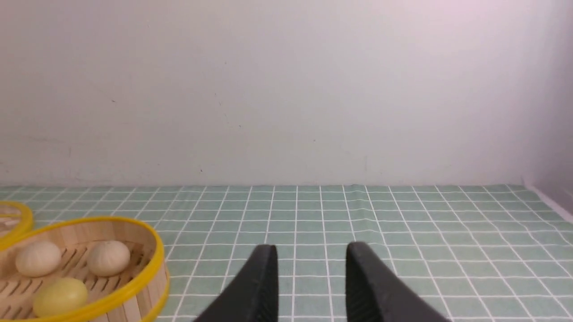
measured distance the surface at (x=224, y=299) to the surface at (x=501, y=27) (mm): 792
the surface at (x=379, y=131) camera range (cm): 80.6
